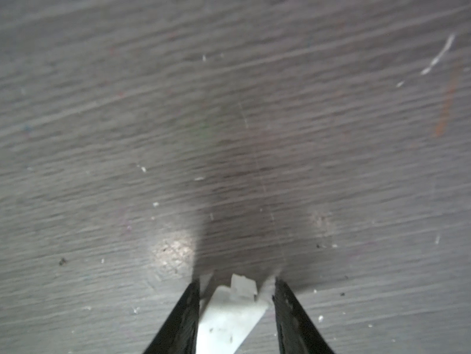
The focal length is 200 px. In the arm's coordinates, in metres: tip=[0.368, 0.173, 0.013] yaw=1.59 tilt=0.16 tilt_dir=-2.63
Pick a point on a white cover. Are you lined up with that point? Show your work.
White cover: pixel (228, 319)
Where the gripper would land: (236, 292)
Error right in the picture ≈ -0.004 m
Error up in the picture ≈ -0.014 m
Picture right, in the arm's axes = (cos(yaw), sin(yaw)) = (cos(1.59), sin(1.59)) = (-0.019, 1.000)
Picture up, in the arm's axes = (-sin(yaw), cos(yaw)) = (-1.000, -0.019)
Move = error right · picture right + error up · picture up = -0.004 · (-0.019, 1.000) + (-0.014) · (-1.000, -0.019) = (0.014, -0.004) m
New position = tip + move = (0.368, 0.173) + (0.014, -0.004) = (0.382, 0.169) m
Length of the move = √(0.014² + (-0.004)²) = 0.015 m
Lined up (within 0.02 m)? 0.015 < 0.02, so yes
